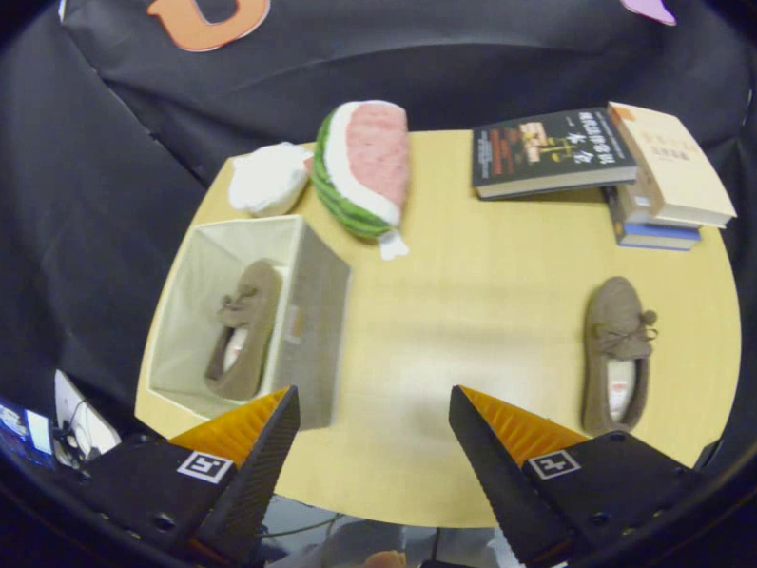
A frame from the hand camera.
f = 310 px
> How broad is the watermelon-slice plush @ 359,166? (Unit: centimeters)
Roughly 14.2 cm.
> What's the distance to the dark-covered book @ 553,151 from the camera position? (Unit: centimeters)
Roughly 39.3 cm.
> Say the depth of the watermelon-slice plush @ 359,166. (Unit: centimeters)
It's 41.2 cm away.
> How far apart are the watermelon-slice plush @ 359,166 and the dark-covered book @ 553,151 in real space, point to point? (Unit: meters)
About 0.300 m, straight-line.
